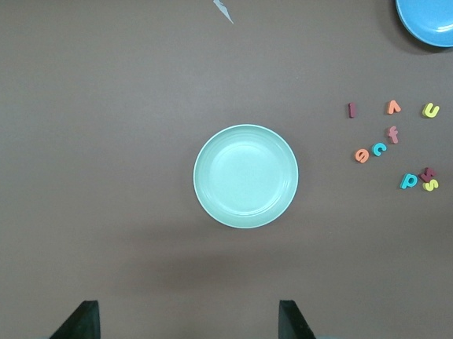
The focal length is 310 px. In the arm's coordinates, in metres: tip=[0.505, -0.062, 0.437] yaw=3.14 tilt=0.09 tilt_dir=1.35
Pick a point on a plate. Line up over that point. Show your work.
Plate: at (246, 166)
Going straight down, the gripper lands at: (208, 186)
Offset right in the image ≈ 0.074 m
Offset up in the image ≈ 0.034 m
Image right, in the arm's axes = (cos(yaw), sin(yaw)) = (cos(3.14), sin(3.14)) = (-1.000, 0.002)
Image up, in the arm's axes = (-sin(yaw), cos(yaw)) = (-0.002, -1.000)
Move = offset right · image right + offset up · image up = 0.074 · (-1.000, 0.002) + 0.034 · (-0.002, -1.000) = (-0.074, -0.034) m
New position = tip + move = (0.505, -0.062) + (-0.074, -0.034) = (0.431, -0.096) m
Distance to move = √((-0.074)² + (-0.034)²) = 0.081 m
Lined up to begin with (within 0.02 m)? 0.081 ≥ 0.02, so no
